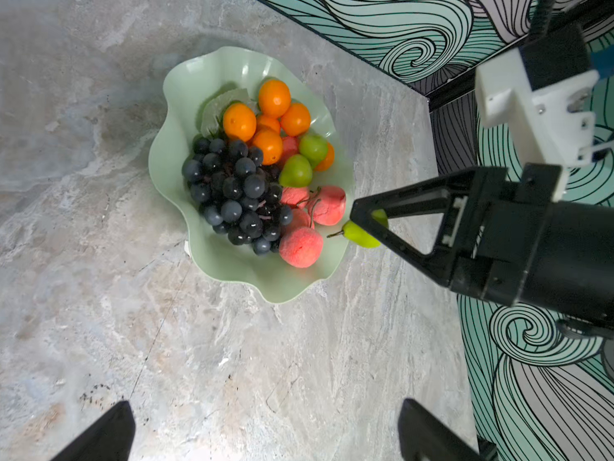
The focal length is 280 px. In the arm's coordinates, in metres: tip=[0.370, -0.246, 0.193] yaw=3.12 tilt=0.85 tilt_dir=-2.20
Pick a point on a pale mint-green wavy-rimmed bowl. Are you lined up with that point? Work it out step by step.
Pale mint-green wavy-rimmed bowl: at (233, 66)
Going straight down, the gripper lands at: (150, 353)
Error right in the picture: about 0.044 m
Error up in the picture: about 0.246 m
Picture right, in the arm's axes = (cos(yaw), sin(yaw)) = (cos(3.12), sin(3.12)) = (-1.000, 0.022)
Picture up, in the arm's axes = (-sin(yaw), cos(yaw)) = (-0.022, -1.000)
Move = error right * picture right + error up * picture up = 0.044 * (-1.000, 0.022) + 0.246 * (-0.022, -1.000) = (-0.049, -0.245) m
New position = tip + move = (0.370, -0.246) + (-0.049, -0.245) = (0.321, -0.491) m
Length of the move = sqrt((-0.049)^2 + (-0.245)^2) = 0.250 m
Lined up (within 0.02 m)? 0.250 >= 0.02, so no
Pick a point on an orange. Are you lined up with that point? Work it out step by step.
Orange: at (274, 90)
Going straight down, the gripper lands at: (150, 353)
Error right in the picture: about 0.082 m
Error up in the picture: about 0.230 m
Picture right, in the arm's axes = (cos(yaw), sin(yaw)) = (cos(3.12), sin(3.12)) = (-1.000, 0.022)
Picture up, in the arm's axes = (-sin(yaw), cos(yaw)) = (-0.022, -1.000)
Move = error right * picture right + error up * picture up = 0.082 * (-1.000, 0.022) + 0.230 * (-0.022, -1.000) = (-0.087, -0.228) m
New position = tip + move = (0.370, -0.246) + (-0.087, -0.228) = (0.283, -0.474) m
Length of the move = sqrt((-0.087)^2 + (-0.228)^2) = 0.244 m
Lined up (within 0.02 m)? 0.244 >= 0.02, so no
